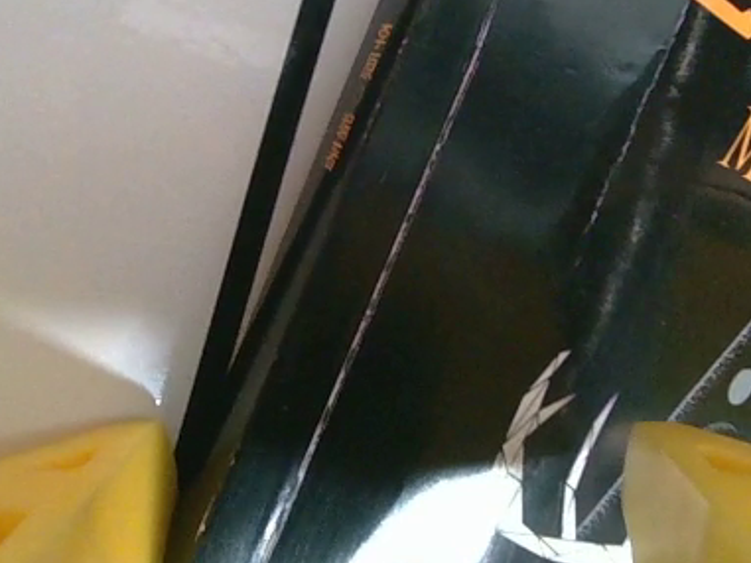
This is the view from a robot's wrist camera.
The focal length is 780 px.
the book located at x=682, y=168 left-right offset from the jaws (inches)	right: 1.4
the book located at x=682, y=168 along-axis distance ahead of gripper (inches)	0.7
wrist frame vert delta from the gripper's centerline to the book located at x=682, y=168 (inches)	up: 1.2
